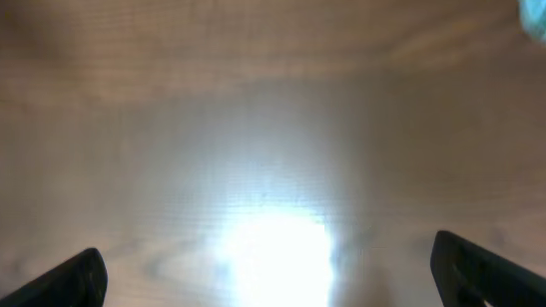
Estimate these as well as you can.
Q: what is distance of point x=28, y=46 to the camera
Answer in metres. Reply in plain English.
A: From where the picture was taken, point x=28, y=46 is about 0.358 m away.
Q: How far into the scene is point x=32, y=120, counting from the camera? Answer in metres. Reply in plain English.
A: The z-distance from the camera to point x=32, y=120 is 0.381 m.
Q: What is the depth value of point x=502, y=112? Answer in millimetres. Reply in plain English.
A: Point x=502, y=112 has a depth from the camera of 327 mm.
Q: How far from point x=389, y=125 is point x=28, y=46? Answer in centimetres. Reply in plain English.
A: As the crow flies, point x=28, y=46 to point x=389, y=125 is 41.7 cm.
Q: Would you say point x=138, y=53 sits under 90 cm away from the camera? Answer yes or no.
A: Yes.
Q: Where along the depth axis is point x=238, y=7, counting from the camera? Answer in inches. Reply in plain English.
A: The depth of point x=238, y=7 is 12.8 in.
